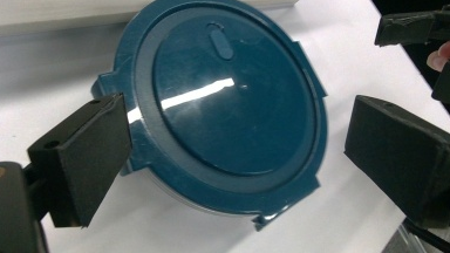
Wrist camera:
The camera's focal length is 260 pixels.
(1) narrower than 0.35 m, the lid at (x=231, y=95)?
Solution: Yes.
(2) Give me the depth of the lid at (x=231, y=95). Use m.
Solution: 0.152
